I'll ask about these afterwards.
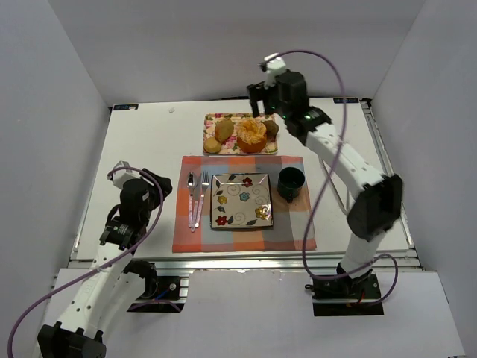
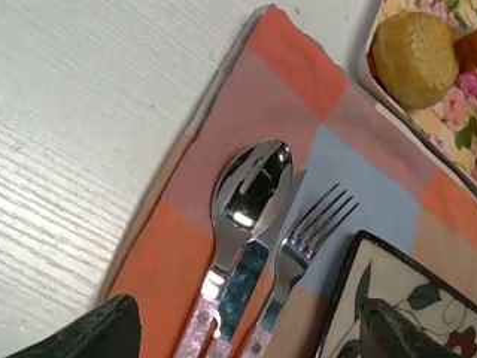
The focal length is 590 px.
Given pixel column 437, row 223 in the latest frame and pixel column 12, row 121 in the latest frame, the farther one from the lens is pixel column 437, row 223 in the latest frame.
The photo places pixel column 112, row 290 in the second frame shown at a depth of 28 centimetres.
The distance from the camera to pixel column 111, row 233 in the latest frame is 30 centimetres.
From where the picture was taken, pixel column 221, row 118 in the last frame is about 33 centimetres away.
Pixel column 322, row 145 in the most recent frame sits 38 centimetres from the camera.
